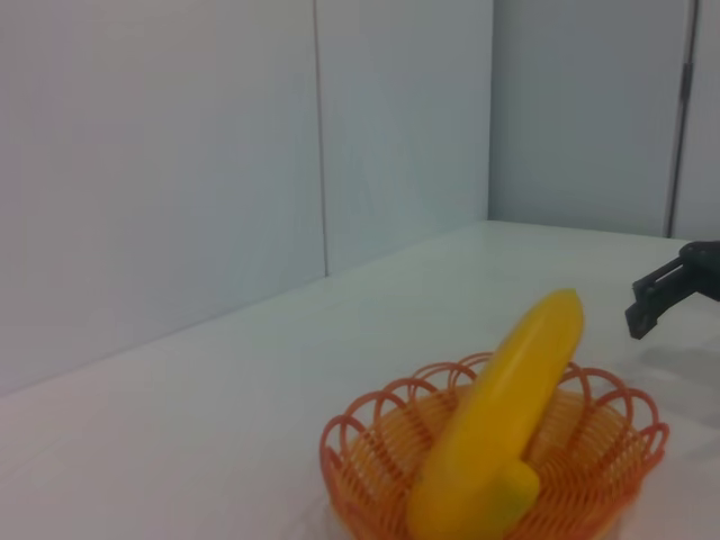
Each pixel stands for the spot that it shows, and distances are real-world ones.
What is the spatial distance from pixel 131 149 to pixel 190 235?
9.2 centimetres

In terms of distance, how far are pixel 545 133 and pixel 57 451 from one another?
31.48 inches

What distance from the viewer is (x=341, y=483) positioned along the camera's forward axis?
0.286 meters

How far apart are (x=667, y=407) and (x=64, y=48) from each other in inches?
18.25

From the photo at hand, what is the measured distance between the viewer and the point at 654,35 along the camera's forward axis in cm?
87.8

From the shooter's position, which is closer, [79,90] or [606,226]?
[79,90]

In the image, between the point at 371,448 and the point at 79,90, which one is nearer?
the point at 371,448

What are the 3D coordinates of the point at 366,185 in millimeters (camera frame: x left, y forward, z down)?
(-16, 783, -101)

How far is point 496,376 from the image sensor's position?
32.5 cm

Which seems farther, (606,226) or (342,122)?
(606,226)

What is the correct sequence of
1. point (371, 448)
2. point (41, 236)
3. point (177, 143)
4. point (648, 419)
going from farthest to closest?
point (177, 143) → point (41, 236) → point (648, 419) → point (371, 448)

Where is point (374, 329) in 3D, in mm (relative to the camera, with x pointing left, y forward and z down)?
(-19, 588, 48)

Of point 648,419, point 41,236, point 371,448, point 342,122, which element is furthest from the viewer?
point 342,122

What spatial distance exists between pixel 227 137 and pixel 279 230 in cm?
11.2

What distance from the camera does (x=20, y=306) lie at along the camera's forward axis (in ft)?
1.565

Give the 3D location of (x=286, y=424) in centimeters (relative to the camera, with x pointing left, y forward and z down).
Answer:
(4.1, 42.8, 9.5)

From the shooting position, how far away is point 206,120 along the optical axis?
58.3cm

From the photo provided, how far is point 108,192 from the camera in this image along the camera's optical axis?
1.701 ft

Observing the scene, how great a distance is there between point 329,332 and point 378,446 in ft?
0.867

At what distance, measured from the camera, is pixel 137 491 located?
363mm

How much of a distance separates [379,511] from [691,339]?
0.358 metres

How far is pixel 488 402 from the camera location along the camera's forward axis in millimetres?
308

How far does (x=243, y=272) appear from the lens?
648 mm
